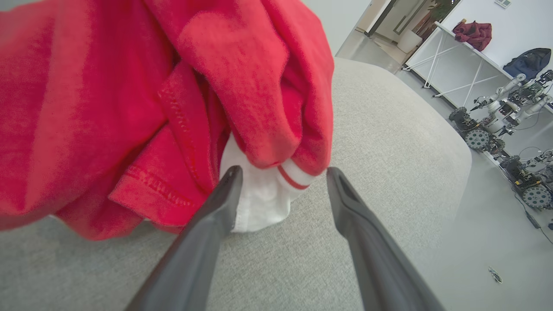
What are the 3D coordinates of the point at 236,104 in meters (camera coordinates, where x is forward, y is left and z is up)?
(0.081, 0.015, 0.019)

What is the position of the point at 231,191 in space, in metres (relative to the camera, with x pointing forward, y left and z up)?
(0.090, 0.019, -0.016)

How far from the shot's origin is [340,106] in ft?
1.201

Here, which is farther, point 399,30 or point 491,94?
point 399,30

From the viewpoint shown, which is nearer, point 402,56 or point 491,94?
point 491,94

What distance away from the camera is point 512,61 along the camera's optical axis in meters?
2.328

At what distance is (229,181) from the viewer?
0.096 m

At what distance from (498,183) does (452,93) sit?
5.138 ft

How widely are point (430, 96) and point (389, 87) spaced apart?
2908 mm

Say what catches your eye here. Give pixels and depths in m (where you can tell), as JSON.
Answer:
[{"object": "seat", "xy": [367, 138], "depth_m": 0.342}, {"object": "clothing", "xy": [173, 99]}]

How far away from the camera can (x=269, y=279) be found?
0.152 meters

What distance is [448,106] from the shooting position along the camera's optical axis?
9.439 feet

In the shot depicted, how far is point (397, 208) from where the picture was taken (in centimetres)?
26.9

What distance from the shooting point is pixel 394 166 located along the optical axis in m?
0.329

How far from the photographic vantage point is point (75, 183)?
7.7cm

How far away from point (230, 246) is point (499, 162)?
3181 millimetres

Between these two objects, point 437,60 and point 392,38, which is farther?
point 392,38

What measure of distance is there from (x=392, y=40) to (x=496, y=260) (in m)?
4.137
